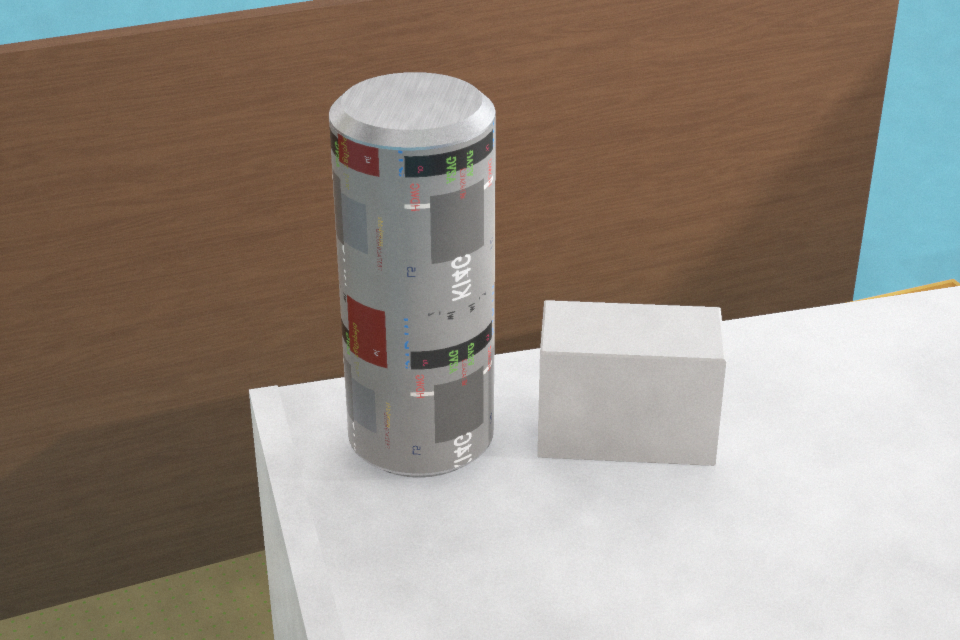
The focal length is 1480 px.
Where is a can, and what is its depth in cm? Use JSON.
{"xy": [416, 269], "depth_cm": 47.4}
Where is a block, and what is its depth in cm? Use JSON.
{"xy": [630, 382], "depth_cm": 51.2}
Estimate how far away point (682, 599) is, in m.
0.47
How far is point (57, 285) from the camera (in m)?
1.29
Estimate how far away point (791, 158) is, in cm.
154.4
